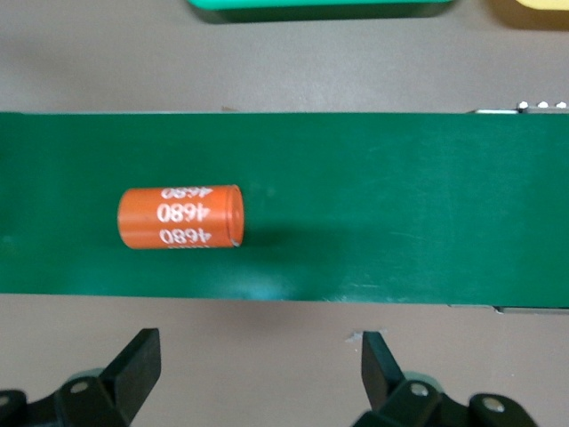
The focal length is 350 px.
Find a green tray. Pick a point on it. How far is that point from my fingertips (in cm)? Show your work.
Where the fingertips would meet: at (264, 340), depth ≈ 16.4 cm
Green tray: at (376, 208), depth ≈ 26.5 cm
Ahead = object depth - fingertip depth = 26.5 - 16.4 = 10.1 cm
Right of the fingertips ≈ 8.0 cm
Down from the fingertips ≈ -6.5 cm
Straight-line distance = sqrt(ahead^2 + right^2 + down^2) = sqrt(10.1^2 + 8.0^2 + (-6.5)^2) = 14.4 cm
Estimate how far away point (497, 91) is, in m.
0.313
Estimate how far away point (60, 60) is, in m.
0.325
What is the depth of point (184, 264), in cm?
27.6
